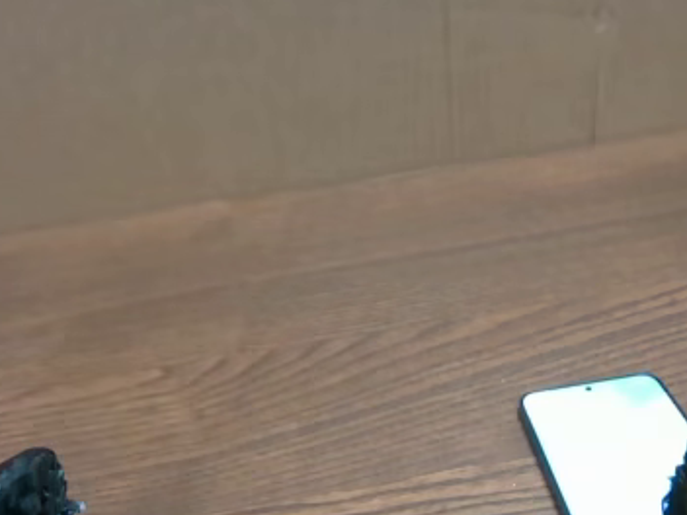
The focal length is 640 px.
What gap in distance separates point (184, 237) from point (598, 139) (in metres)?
0.418

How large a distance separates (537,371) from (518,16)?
14.25 inches

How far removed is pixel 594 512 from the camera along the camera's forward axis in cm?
26.3

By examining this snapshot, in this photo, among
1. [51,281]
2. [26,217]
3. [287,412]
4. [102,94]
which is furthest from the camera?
[26,217]

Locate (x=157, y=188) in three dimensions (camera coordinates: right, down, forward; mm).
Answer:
(-177, -66, 616)

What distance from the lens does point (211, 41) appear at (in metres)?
0.561

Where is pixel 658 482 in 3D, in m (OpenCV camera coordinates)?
(0.139, 0.099, 0.270)

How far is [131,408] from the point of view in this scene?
0.374 metres

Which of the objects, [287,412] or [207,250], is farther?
[207,250]

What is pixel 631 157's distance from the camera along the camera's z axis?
587 mm

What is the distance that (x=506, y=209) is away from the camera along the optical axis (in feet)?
1.732

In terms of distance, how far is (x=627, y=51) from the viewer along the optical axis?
59.4 centimetres

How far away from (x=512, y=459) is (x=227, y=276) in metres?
0.269

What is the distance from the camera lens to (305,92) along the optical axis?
0.587 m

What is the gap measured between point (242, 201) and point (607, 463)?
16.63 inches

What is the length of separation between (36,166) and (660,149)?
58.9cm

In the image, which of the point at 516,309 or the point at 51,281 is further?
the point at 51,281

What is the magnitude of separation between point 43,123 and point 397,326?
385mm

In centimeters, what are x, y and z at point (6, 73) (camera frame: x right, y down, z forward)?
(-28.8, -15.8, 55.8)

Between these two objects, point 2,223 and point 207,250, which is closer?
point 207,250

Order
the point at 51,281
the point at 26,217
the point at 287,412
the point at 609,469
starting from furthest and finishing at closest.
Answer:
the point at 26,217 → the point at 51,281 → the point at 287,412 → the point at 609,469

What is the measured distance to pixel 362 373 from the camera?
0.373m

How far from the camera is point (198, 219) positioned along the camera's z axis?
59.2 centimetres
